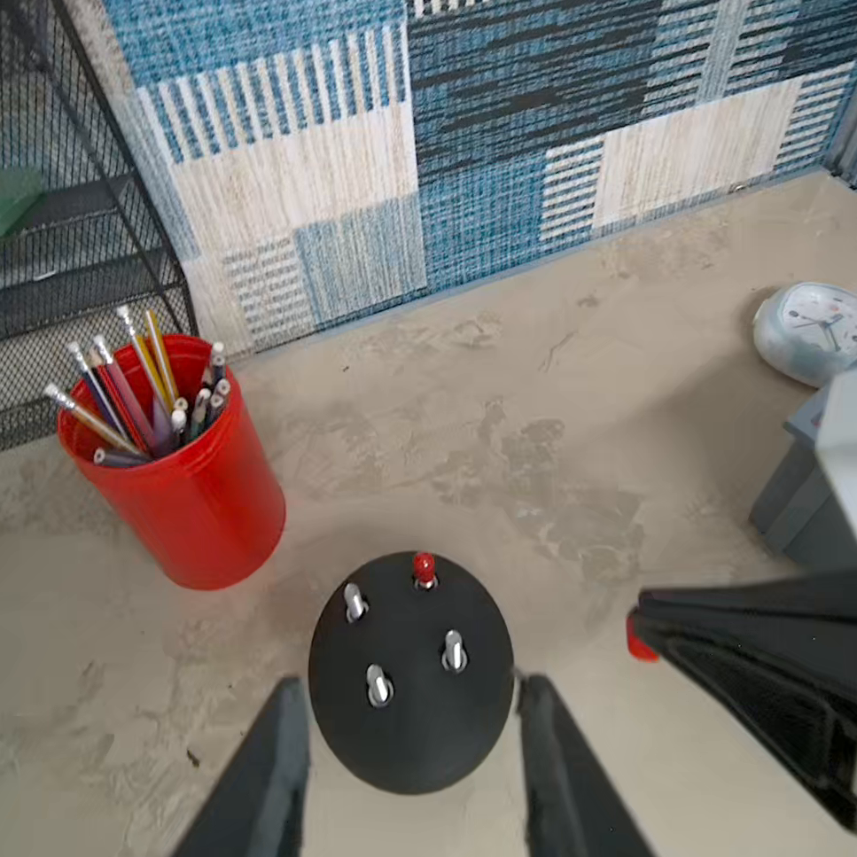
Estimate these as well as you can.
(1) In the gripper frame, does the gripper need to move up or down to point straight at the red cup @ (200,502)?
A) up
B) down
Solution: B
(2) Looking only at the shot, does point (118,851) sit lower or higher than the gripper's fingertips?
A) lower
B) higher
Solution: A
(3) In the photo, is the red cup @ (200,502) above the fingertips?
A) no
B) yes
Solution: B
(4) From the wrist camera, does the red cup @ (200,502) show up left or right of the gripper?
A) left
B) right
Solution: A
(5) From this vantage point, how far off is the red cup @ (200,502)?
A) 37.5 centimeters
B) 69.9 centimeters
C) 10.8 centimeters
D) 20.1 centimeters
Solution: A
